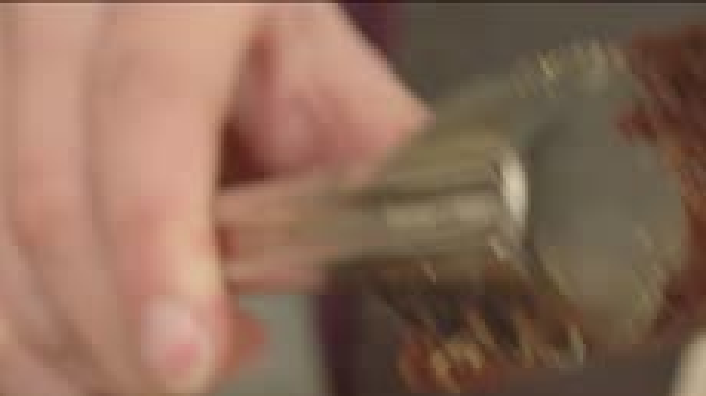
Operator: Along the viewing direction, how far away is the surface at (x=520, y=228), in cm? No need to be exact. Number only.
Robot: 86
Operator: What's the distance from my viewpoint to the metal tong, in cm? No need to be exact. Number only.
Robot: 86
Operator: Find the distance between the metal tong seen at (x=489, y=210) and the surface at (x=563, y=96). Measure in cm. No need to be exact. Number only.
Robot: 3
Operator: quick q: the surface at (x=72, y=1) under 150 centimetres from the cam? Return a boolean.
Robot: true
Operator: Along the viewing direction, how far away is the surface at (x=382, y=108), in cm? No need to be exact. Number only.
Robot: 115
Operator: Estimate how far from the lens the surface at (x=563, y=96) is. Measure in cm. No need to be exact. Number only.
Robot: 88
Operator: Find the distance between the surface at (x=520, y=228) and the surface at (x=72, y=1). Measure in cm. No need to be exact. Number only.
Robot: 27
